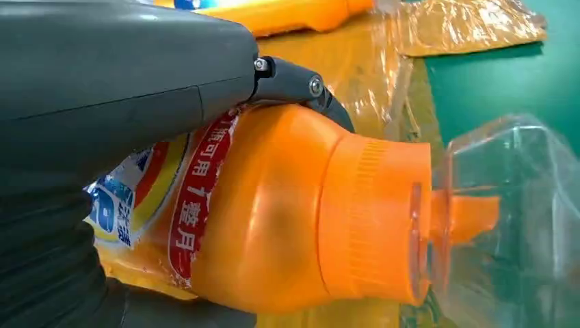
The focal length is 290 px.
- I want to know how far point [548, 67] is from the camera. Answer in a sentence.
- Looking through the camera, point [548, 67] is about 0.207 meters away.
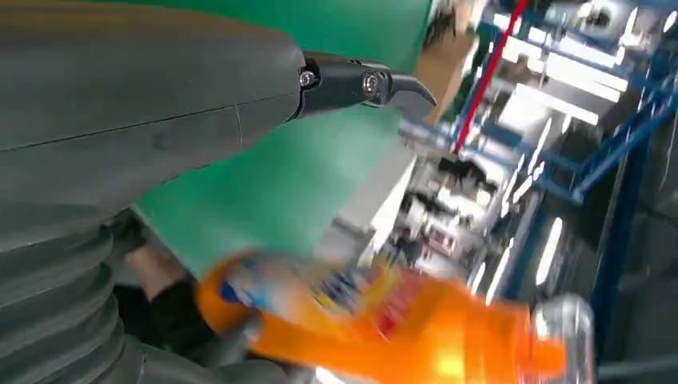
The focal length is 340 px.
- I want to know how far point [239, 237] is from the camera. Answer in a sentence.
- Looking through the camera, point [239, 237] is about 0.518 meters away.
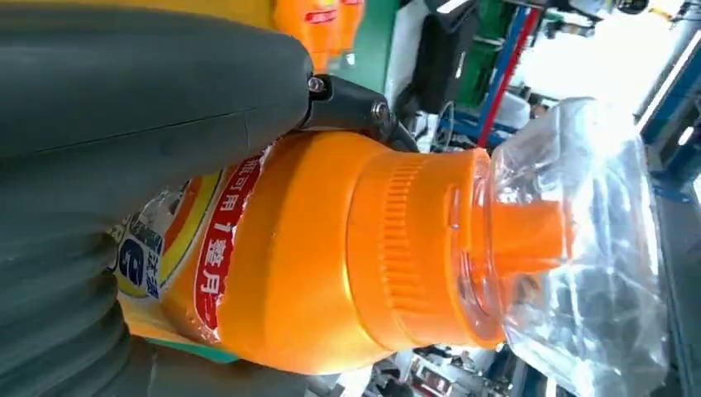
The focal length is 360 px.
- I want to know how far point [452, 83] is from the camera. Answer in a sentence.
- Looking through the camera, point [452, 83] is about 0.881 meters away.
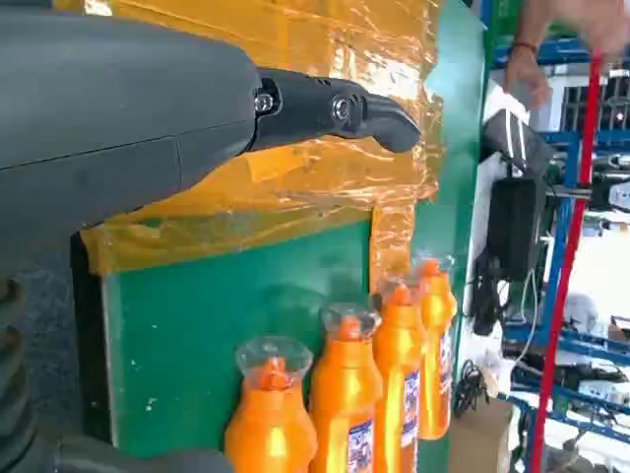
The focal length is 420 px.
- I want to know how far point [262, 408] is from the camera. Answer in a sentence.
- Looking through the camera, point [262, 408] is about 0.327 meters away.
